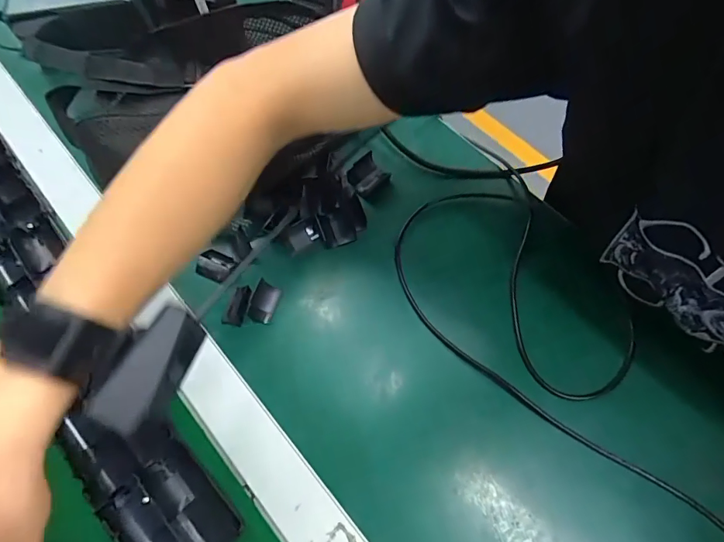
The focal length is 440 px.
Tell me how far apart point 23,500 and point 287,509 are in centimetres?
15.8

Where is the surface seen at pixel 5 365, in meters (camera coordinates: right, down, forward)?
(-0.175, 0.046, 0.213)

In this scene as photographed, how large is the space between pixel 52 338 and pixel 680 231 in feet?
1.153

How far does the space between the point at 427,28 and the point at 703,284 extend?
0.226 meters

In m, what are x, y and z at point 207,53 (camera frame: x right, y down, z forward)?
(-0.162, -0.228, 0.456)

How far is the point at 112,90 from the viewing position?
1.437ft

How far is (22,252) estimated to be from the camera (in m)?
0.376

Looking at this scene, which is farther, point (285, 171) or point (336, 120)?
point (285, 171)

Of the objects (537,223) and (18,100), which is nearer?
(537,223)

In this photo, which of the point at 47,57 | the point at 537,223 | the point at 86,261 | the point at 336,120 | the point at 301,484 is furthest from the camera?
the point at 47,57

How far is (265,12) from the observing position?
423mm

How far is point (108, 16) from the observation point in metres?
0.439

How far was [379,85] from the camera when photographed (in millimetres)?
249

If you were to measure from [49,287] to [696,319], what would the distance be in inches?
16.07

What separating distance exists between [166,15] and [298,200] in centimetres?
22.7

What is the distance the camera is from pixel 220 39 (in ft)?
1.461

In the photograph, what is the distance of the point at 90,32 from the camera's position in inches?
17.35

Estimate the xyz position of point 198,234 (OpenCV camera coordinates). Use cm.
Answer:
(-10.6, -2.3, 28.1)

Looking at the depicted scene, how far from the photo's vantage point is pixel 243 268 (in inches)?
14.89

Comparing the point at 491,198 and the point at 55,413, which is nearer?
the point at 55,413

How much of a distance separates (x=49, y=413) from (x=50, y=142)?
1.067 ft

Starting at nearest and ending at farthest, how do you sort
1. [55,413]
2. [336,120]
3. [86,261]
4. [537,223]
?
[55,413], [86,261], [336,120], [537,223]

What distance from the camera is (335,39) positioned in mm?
265
